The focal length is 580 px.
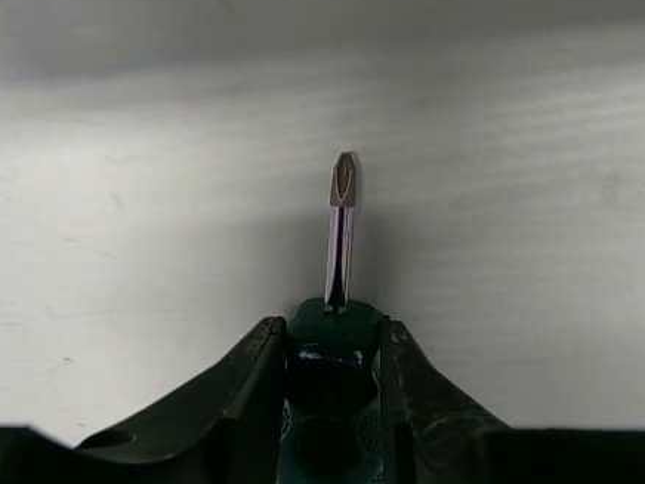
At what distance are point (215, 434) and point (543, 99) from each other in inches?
3.93

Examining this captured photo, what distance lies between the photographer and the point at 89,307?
168mm

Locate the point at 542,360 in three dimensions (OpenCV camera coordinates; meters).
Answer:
(0.060, 0.032, 0.154)

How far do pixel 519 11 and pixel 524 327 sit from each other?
7.8 cm

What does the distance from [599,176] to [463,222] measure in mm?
33

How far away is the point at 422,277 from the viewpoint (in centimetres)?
14.9

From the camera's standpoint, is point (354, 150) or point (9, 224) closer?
point (354, 150)

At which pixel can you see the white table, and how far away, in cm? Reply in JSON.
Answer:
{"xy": [602, 203], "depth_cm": 13.5}

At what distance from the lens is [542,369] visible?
0.155 meters

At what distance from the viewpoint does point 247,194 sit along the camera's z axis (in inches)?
5.80

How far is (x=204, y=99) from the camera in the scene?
5.48 inches

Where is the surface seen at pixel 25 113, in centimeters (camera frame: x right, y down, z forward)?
(-7.3, -3.1, 14.7)

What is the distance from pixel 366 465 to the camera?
132 millimetres

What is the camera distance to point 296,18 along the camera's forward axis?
0.424ft

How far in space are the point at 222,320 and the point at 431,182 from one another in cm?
6.9

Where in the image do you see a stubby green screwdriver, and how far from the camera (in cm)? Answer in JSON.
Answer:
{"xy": [329, 425], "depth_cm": 13.1}

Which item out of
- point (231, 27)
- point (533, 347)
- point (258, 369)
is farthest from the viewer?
point (533, 347)

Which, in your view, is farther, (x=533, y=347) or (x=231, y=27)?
(x=533, y=347)

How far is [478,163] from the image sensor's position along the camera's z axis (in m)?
0.136
